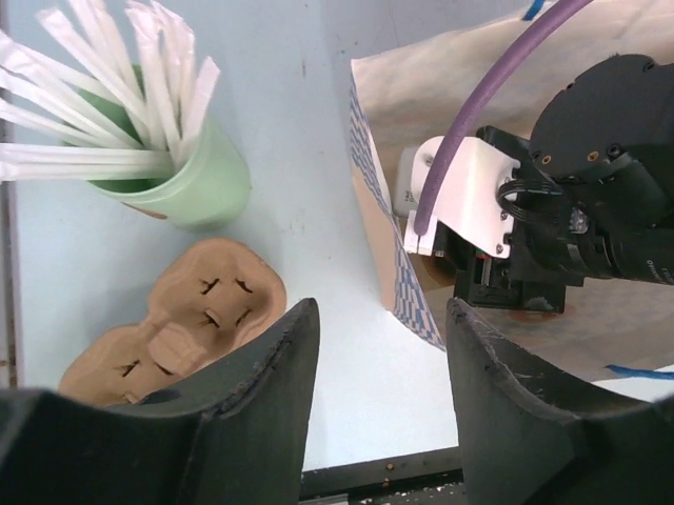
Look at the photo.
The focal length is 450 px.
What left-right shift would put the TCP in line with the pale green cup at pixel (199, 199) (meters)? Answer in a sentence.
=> The side offset from the fingertips to the pale green cup at pixel (199, 199) works out to 0.159 m to the left.
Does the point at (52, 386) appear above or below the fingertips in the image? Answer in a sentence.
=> In the image, the point at (52, 386) is below the fingertips.
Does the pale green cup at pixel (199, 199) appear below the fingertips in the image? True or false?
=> False.
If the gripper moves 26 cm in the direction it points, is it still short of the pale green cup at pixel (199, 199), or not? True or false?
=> False.
